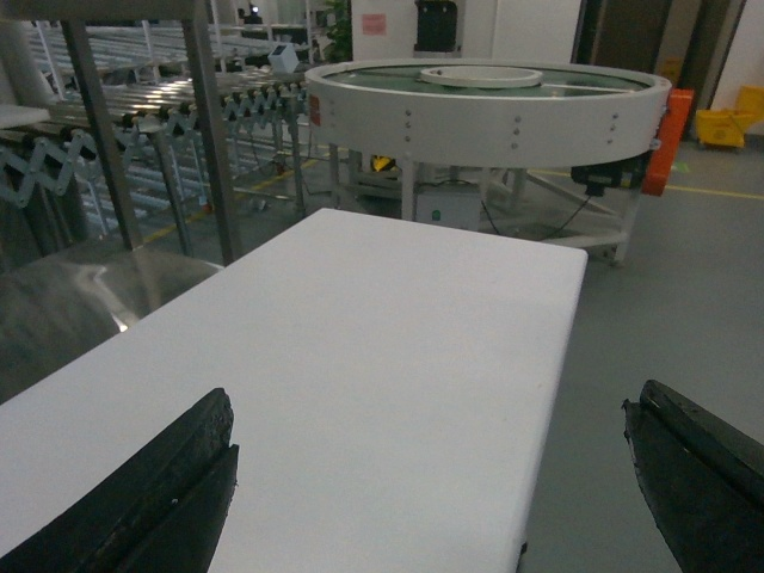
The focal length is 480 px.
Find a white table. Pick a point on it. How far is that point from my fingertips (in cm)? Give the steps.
Where the fingertips would meet: at (433, 407), depth ≈ 10.0 cm
White table: at (394, 334), depth ≈ 58.9 cm
Ahead = object depth − fingertip depth = 58.9 − 10.0 = 48.9 cm
Right of the fingertips ≈ -0.5 cm
Down from the fingertips ≈ 2.2 cm
Total distance = √(ahead² + right² + down²) = √(48.9² + (-0.5)² + 2.2²) = 49.0 cm
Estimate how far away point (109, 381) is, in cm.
51.0
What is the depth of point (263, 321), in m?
0.616
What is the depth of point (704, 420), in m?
0.084
